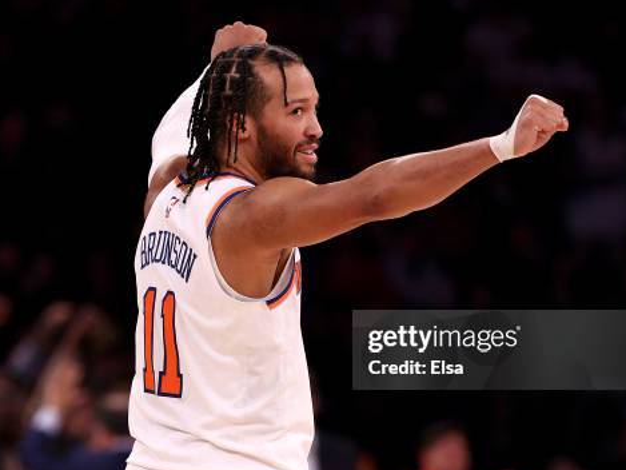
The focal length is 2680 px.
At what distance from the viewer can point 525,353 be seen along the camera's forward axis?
13417 millimetres

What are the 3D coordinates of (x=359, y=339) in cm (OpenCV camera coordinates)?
(23, 52, 1331)

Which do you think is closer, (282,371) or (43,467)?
(282,371)

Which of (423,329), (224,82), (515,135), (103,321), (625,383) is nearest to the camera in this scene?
(515,135)

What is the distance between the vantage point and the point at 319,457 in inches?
567

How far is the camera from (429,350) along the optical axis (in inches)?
495

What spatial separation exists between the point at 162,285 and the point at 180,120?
162 cm

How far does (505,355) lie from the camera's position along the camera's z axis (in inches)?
516

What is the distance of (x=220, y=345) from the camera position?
695 centimetres

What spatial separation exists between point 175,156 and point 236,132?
4.28 ft

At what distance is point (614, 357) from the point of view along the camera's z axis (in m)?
14.0

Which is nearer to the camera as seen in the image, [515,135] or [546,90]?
[515,135]

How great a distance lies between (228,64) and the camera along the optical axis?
7.38 meters

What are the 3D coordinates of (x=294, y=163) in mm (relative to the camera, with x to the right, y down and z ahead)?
(-50, -191, 7170)

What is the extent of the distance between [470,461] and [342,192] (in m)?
10.4

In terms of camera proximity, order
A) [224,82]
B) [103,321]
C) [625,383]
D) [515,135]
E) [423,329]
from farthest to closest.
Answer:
[103,321] > [625,383] > [423,329] > [224,82] > [515,135]

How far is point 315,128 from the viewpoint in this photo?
7171mm

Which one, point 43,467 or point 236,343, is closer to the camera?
point 236,343

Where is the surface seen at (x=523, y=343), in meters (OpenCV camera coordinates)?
(1.07, 0.55, 13.60)

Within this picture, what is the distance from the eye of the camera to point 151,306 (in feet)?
23.8

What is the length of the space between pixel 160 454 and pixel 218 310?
0.43 meters

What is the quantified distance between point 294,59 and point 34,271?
40.0 ft

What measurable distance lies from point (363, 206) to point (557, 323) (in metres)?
7.70
